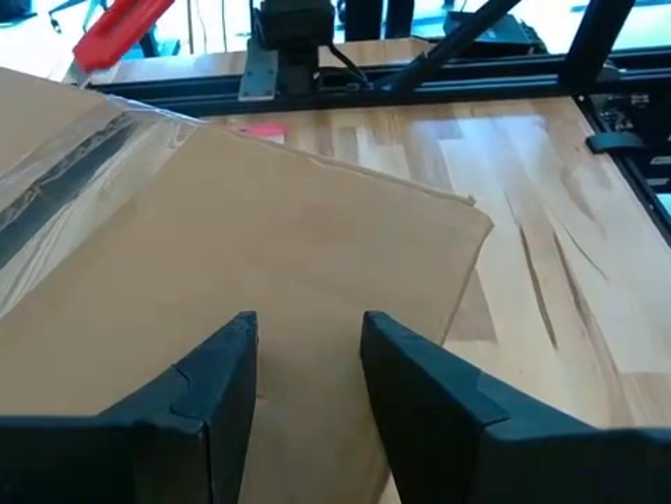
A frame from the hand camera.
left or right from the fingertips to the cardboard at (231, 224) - left
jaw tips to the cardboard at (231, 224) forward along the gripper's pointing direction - 4.8 centimetres
